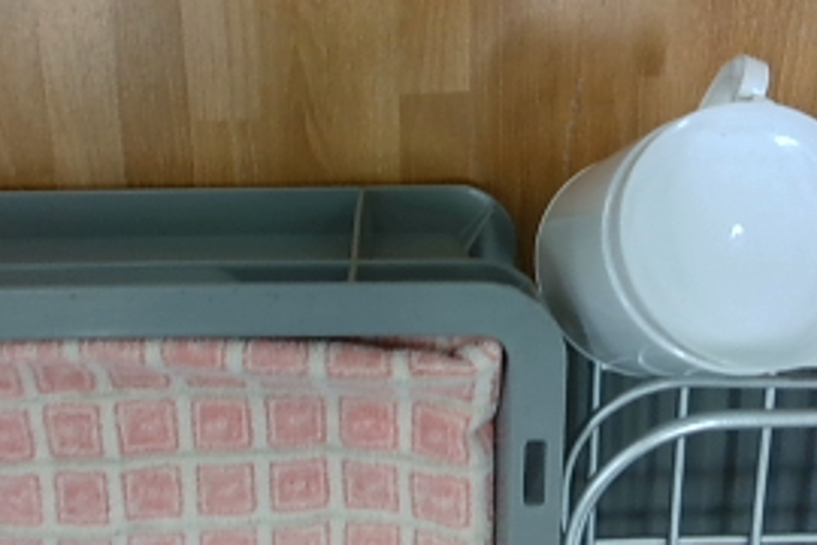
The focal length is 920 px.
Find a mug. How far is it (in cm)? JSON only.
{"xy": [697, 252], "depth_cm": 22.7}
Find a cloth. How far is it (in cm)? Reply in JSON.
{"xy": [137, 443], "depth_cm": 28.2}
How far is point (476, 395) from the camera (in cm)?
26.1
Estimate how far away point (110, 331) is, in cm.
25.1
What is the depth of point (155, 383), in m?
0.276
